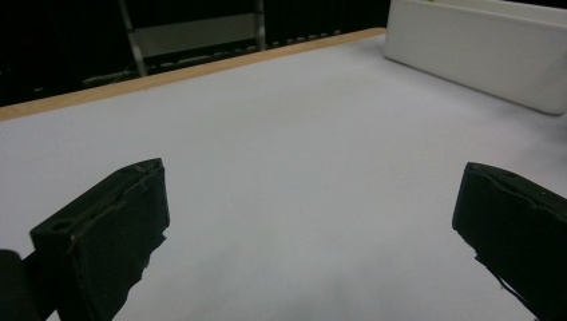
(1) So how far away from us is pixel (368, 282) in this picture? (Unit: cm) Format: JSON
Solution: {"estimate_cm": 17.7}
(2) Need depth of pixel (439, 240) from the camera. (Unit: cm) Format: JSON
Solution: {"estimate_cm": 20.2}
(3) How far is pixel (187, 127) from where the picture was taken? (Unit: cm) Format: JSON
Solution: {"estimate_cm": 31.7}
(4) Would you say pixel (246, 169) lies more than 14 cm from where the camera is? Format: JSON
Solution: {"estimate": true}
